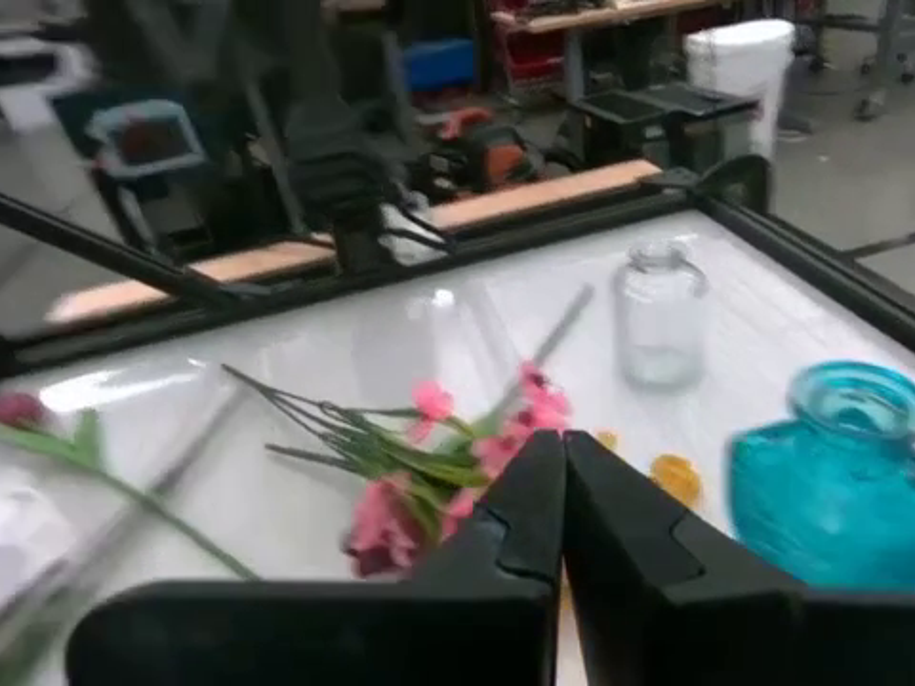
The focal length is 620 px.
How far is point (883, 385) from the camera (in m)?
0.221
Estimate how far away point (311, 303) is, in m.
0.609
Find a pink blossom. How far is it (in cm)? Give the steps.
Position in the image: (386, 532)
Opposite edges: (368, 485), (391, 568)
Span in the image = sqrt((391 - 368)^2 + (568 - 485)^2) = 86 px
Real span ≈ 4.4 cm
Depth = focal length * real span / span in the image = 620 * 4.4 / 86 = 31.7 cm
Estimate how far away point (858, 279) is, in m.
0.482
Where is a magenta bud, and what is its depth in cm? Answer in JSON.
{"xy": [14, 408], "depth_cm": 47.9}
